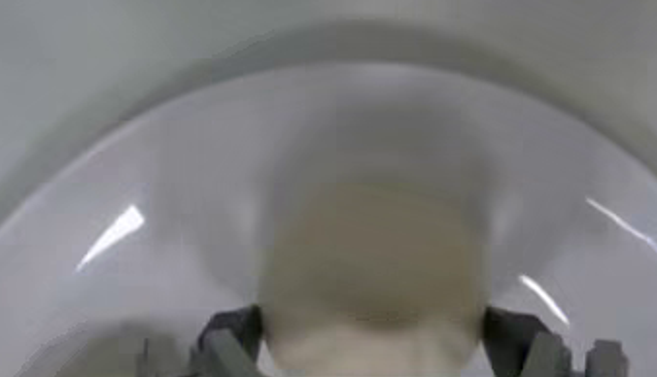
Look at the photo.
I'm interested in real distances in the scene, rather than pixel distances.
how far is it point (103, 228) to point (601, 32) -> Approximately 20.6 cm.
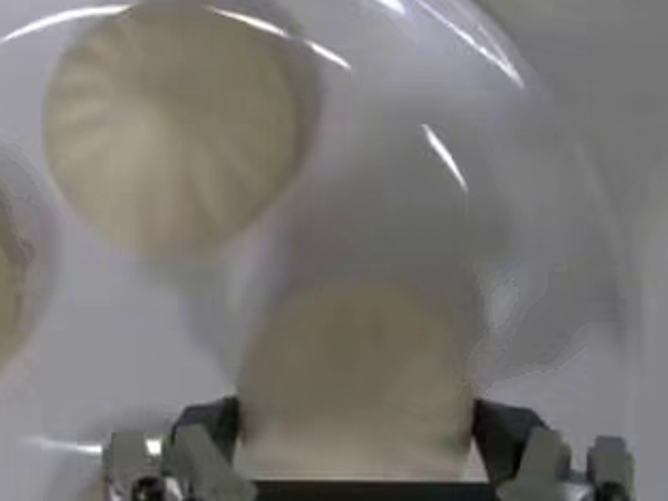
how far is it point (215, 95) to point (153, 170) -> Approximately 2.9 cm.
